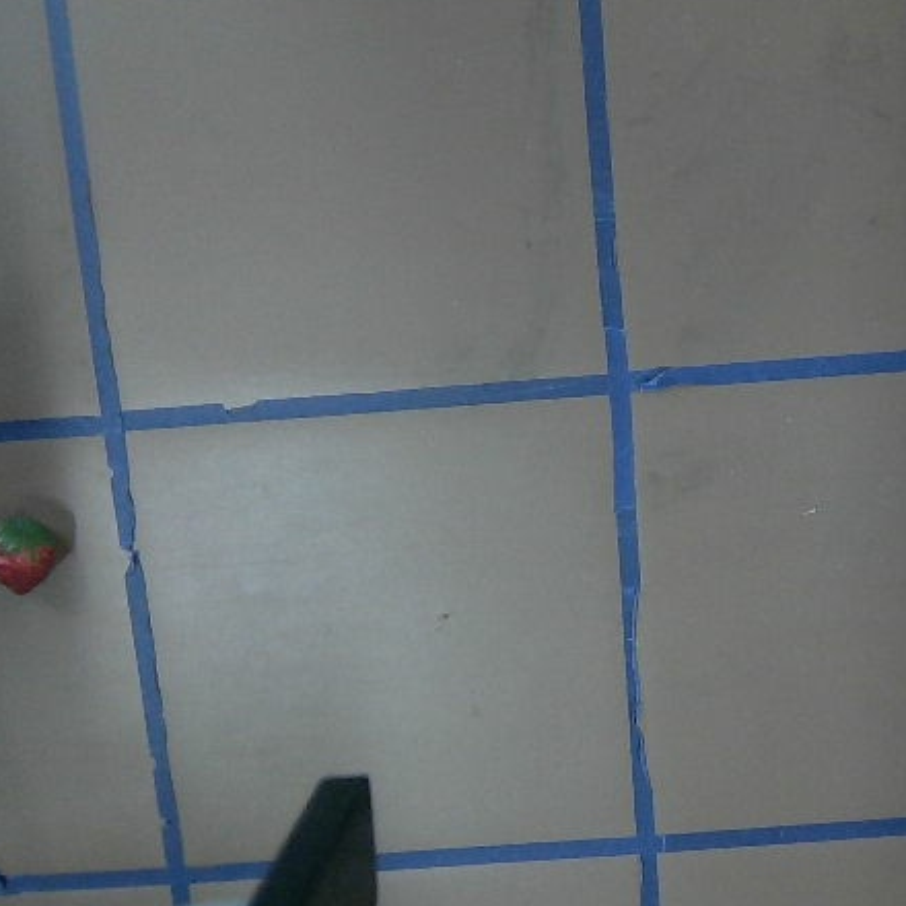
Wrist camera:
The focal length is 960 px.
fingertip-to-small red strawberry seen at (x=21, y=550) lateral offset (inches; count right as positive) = -10.9
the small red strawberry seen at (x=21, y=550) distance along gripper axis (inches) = 10.9
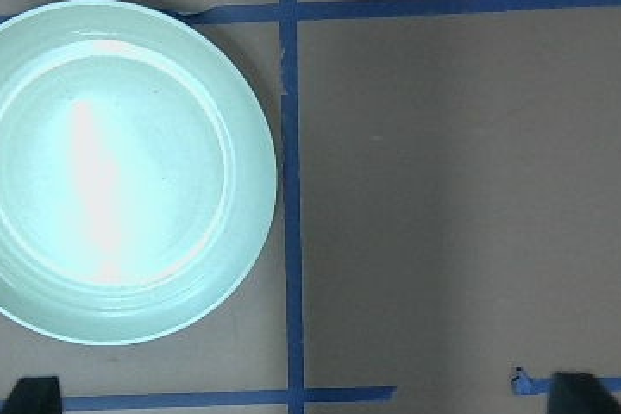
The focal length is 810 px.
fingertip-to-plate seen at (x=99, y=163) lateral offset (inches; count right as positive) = -4.0
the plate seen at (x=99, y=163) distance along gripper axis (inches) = 12.2
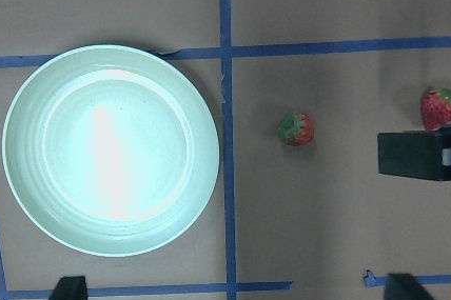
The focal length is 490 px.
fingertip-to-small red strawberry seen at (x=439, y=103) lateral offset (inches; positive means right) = 7.6
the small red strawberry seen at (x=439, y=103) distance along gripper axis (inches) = 11.5
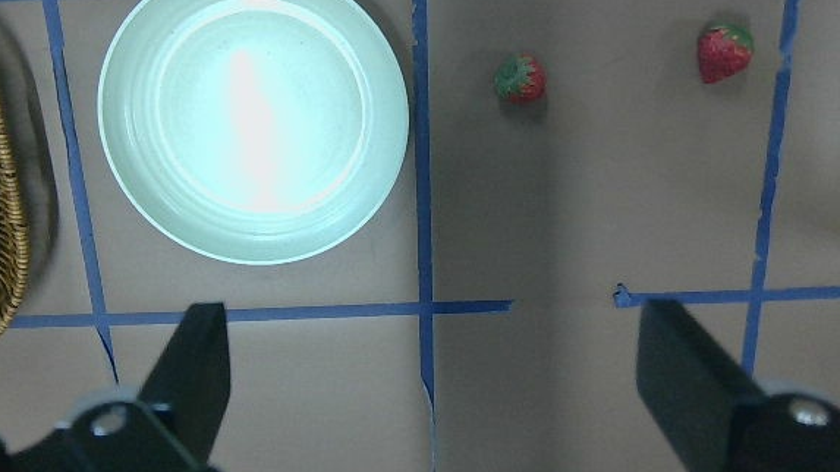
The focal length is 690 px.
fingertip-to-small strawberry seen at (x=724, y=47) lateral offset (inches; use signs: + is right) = 7.6
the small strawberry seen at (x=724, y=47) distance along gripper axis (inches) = 11.1
